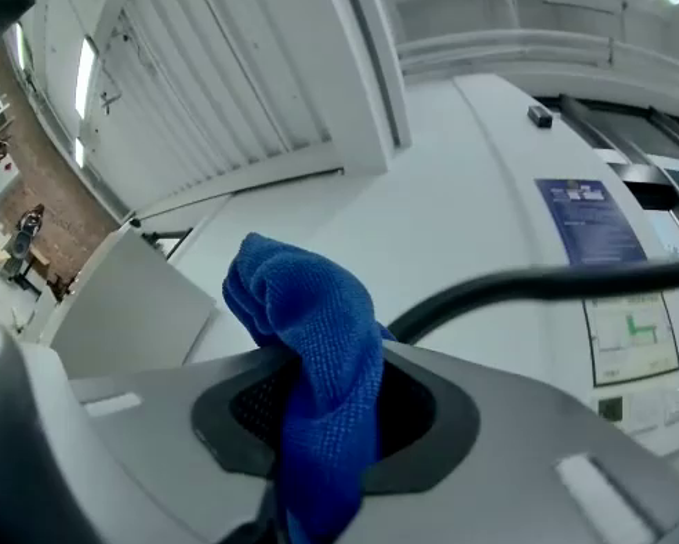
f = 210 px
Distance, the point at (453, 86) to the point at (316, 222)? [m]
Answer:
~2.132 m
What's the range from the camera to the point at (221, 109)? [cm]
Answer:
~108.7 cm
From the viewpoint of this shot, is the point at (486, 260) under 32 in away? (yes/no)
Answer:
Yes
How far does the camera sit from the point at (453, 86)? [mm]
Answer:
~1436 mm
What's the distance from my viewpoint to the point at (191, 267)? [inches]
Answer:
~42.9 in
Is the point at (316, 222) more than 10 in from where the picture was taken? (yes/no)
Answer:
Yes
